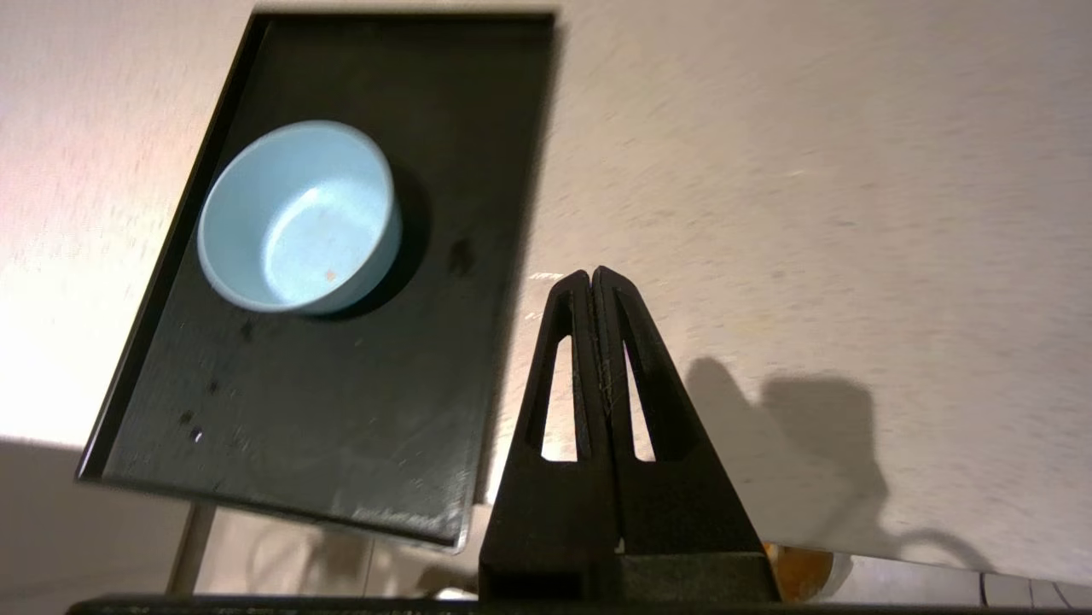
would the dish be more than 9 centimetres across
Yes.
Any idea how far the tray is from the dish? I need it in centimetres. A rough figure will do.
~14 centimetres.
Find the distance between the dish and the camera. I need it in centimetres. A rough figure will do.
~38 centimetres.
